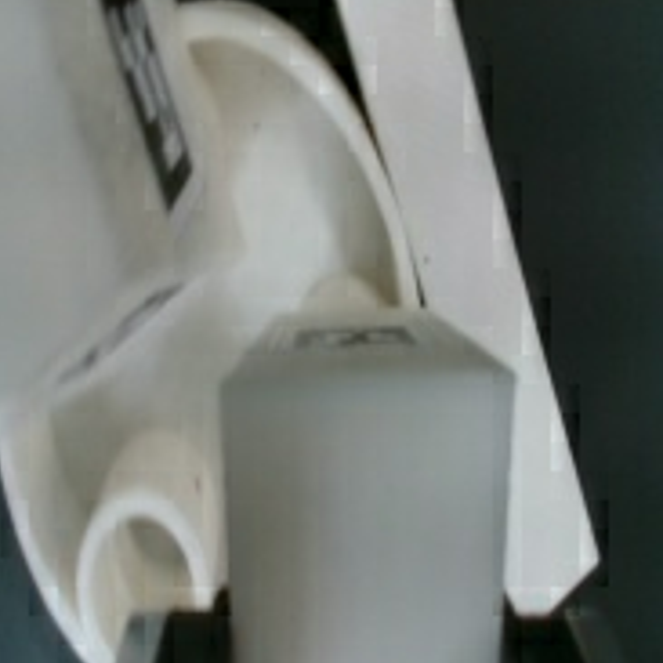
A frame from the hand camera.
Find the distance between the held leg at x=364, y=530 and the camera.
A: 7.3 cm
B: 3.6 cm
A
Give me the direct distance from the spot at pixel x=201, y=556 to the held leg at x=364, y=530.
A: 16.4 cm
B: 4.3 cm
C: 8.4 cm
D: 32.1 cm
C
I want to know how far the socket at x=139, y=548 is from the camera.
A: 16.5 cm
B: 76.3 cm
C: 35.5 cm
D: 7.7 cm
A
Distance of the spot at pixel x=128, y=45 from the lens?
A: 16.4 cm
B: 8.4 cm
B
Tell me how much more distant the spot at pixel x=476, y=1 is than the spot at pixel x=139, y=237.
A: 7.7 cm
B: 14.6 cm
A
